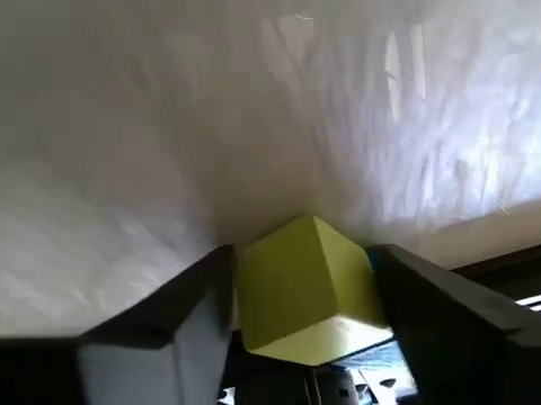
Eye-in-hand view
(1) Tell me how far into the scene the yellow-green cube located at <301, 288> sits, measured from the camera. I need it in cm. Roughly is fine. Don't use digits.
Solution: Nine centimetres.
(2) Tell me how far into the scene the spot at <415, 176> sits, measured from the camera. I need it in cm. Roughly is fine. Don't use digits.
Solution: Ten centimetres.
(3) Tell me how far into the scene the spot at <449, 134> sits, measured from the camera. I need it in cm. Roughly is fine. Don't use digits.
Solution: Nine centimetres.
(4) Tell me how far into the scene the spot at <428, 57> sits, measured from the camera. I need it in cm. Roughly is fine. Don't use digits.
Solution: Seven centimetres.
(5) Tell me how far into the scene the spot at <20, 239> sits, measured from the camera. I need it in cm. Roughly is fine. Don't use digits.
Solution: Nine centimetres.
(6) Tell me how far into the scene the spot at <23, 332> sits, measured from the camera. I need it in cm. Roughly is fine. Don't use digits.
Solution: Thirteen centimetres.
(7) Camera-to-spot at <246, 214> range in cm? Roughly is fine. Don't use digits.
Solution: Ten centimetres.
